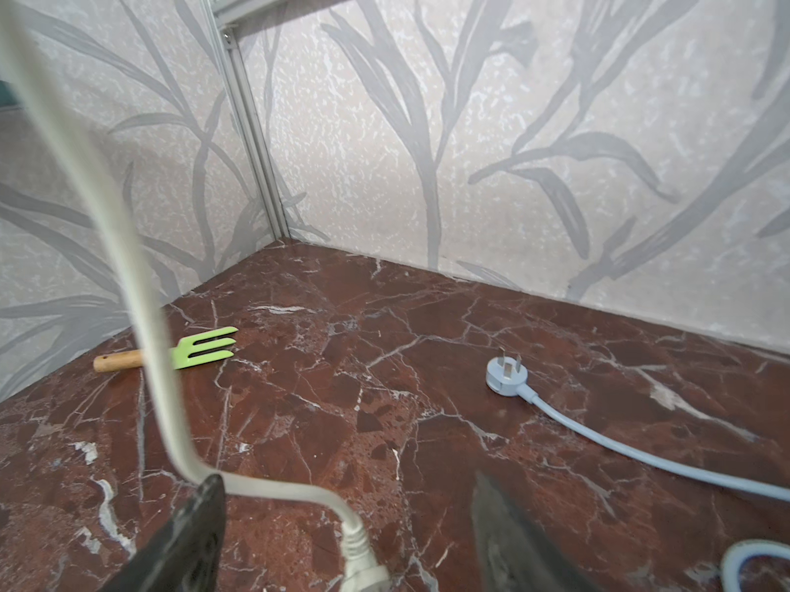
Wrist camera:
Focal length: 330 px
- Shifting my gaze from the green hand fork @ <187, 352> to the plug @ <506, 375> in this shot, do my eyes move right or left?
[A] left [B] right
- [B] right
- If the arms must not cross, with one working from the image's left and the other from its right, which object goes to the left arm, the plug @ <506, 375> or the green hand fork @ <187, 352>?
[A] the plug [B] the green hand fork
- [B] the green hand fork
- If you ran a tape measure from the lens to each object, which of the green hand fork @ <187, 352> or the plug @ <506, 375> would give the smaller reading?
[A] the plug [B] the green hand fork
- [A] the plug
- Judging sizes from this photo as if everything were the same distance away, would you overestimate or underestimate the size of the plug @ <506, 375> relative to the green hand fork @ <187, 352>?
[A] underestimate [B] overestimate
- [B] overestimate
